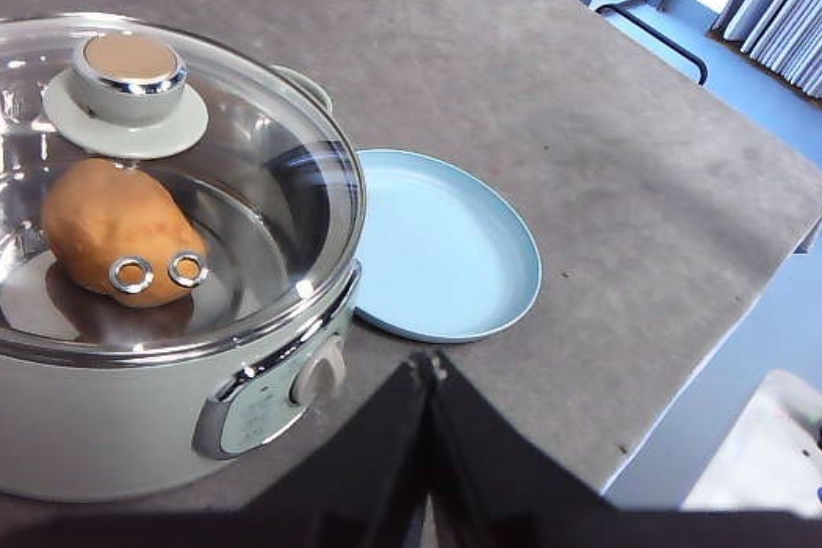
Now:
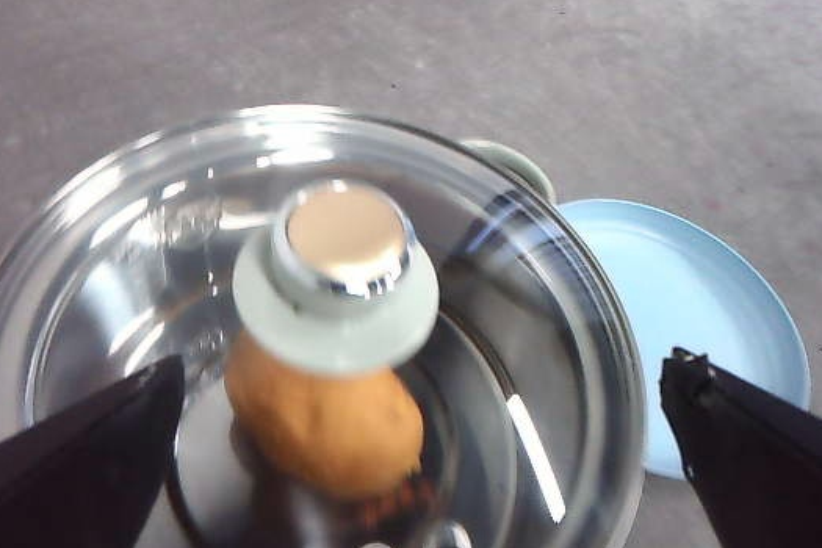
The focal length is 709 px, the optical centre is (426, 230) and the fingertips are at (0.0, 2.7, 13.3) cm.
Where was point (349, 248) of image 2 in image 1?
[134, 72]
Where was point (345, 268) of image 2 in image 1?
[128, 78]
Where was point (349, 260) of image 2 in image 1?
[132, 76]
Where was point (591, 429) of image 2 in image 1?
[326, 241]
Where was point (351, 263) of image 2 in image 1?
[133, 78]
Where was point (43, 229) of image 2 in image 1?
out of view
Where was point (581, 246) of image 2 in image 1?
[341, 130]
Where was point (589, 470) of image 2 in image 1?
[318, 263]
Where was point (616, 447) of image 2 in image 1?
[342, 251]
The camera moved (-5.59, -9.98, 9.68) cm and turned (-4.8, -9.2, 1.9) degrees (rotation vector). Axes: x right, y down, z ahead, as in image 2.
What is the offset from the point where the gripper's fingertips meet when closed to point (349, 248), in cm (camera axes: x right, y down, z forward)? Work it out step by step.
Match in image 1: (134, 72)
Lens distortion: small
Without the rotation = (134, 72) rotated by (4.8, 9.2, -1.9) degrees = (250, 26)
Disparity in y = 26 - 248 = -222 px
Pixels from centre = 26 - 230 = -204 px
Depth = (focal length × move down - pixels from centre × move ahead) / disparity = (709 × (-9.98) - (-204) × 9.68) / (-222) = (-7075.82 - (-1974.72)) / (-222) = -5101.1 / (-222) = 23.0 cm
Right of the camera = (x - centre x) × depth / focal length = (349 - 426) × 23.0 / 709 = -2.5 cm
Down from the camera = (y - centre y) × depth / focal length = (248 - 230) × 23.0 / 709 = 0.6 cm
Offset = (right, down, depth) - fingertips = (-2.5, 0.6, 23.0) - (0.0, 2.7, 13.3) = (-2.5, -2.1, 9.7) cm
Would closing now pinch that exact spot? no
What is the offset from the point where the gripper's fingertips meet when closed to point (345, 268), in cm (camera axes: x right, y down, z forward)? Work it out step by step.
Match in image 1: (128, 78)
Lens distortion: small
Without the rotation = (128, 78) rotated by (4.8, 9.2, -1.9) degrees = (244, 32)
Disparity in y = 32 - 268 = -236 px
Pixels from centre = 32 - 230 = -198 px
Depth = (focal length × move down - pixels from centre × move ahead) / disparity = (709 × (-9.98) - (-198) × 9.68) / (-236) = (-7075.82 - (-1916.64)) / (-236) = -5159.18 / (-236) = 21.9 cm
Right of the camera = (x - centre x) × depth / focal length = (345 - 426) × 21.9 / 709 = -2.5 cm
Down from the camera = (y - centre y) × depth / focal length = (268 - 230) × 21.9 / 709 = 1.2 cm
Offset = (right, down, depth) - fingertips = (-2.5, 1.2, 21.9) - (0.0, 2.7, 13.3) = (-2.5, -1.5, 8.6) cm
Would closing now pinch that exact spot? no
